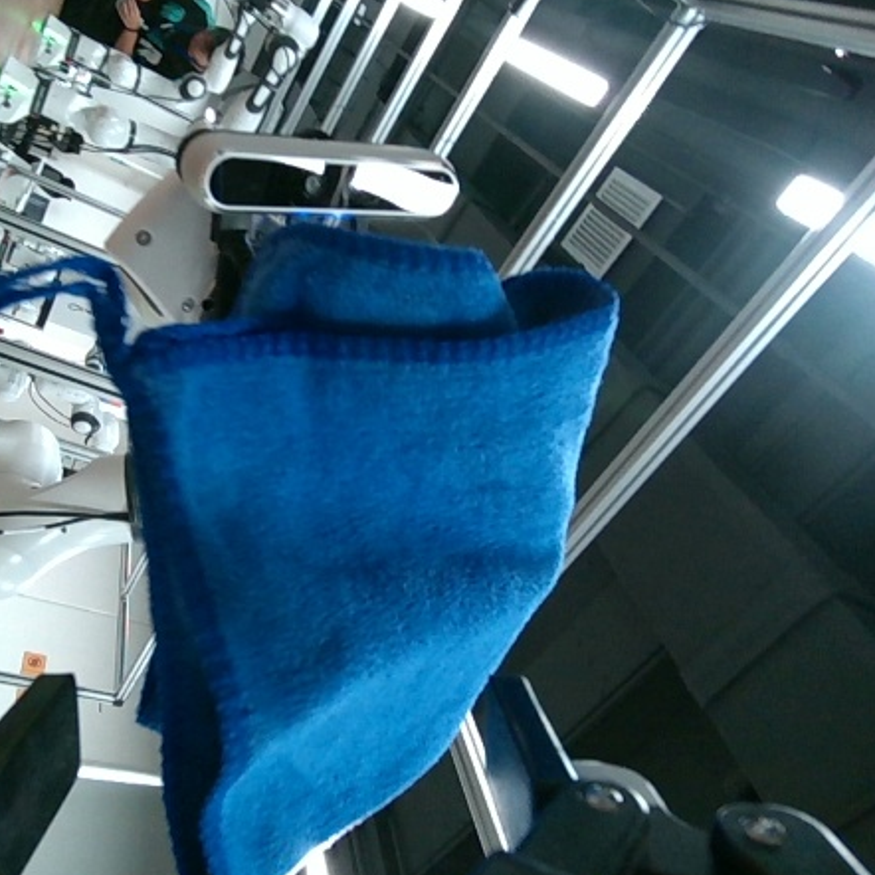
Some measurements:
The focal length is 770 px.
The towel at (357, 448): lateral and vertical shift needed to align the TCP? Go 1.6 centimetres right and 5.9 centimetres up.
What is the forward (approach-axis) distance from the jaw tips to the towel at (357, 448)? 1.1 centimetres or so.
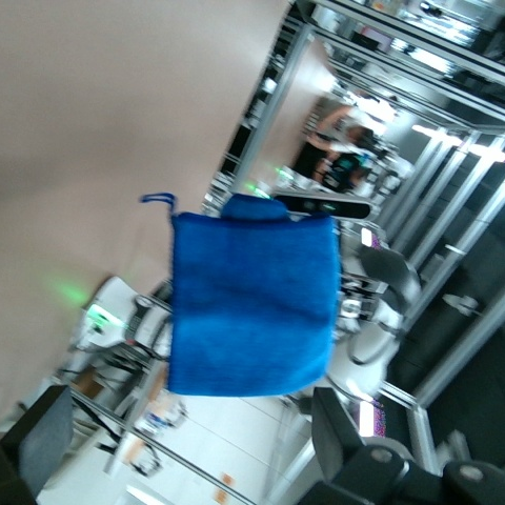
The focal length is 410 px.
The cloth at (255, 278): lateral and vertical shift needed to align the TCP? Go 3.9 centimetres right and 3.1 centimetres up.
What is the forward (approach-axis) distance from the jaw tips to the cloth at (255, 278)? 16.2 centimetres or so.
